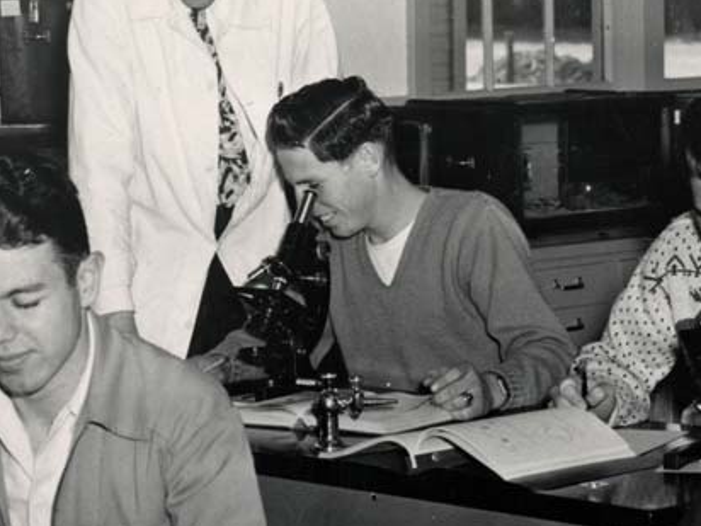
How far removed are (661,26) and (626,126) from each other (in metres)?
1.13

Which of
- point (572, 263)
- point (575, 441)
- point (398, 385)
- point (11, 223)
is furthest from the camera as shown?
point (572, 263)

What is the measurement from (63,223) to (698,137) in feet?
4.67

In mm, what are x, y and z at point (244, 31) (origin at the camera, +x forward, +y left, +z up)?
(4842, 209, 458)

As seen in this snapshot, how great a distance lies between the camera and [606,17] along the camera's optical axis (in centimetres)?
795

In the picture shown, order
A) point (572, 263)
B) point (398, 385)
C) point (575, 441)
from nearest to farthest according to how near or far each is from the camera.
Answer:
point (575, 441) < point (398, 385) < point (572, 263)

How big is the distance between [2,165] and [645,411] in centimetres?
164

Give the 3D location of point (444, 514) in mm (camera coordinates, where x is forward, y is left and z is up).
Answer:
(3642, -142, -377)

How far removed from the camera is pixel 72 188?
3041 millimetres

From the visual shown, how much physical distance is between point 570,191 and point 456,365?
2497 millimetres

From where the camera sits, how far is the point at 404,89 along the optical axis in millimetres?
7345

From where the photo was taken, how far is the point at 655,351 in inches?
171

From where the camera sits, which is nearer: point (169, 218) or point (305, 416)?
point (305, 416)

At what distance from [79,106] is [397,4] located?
259 centimetres

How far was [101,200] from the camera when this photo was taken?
4.75 metres

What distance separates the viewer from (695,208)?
433cm

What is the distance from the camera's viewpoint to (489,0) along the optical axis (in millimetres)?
7625

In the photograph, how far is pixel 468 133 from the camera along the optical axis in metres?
6.71

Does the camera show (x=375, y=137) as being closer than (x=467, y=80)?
Yes

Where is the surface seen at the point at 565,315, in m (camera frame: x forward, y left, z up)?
(6.84, -0.61, -0.15)

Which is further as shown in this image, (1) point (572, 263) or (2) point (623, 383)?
(1) point (572, 263)

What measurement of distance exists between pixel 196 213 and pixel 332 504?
1.21m

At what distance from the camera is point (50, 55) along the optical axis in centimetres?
609
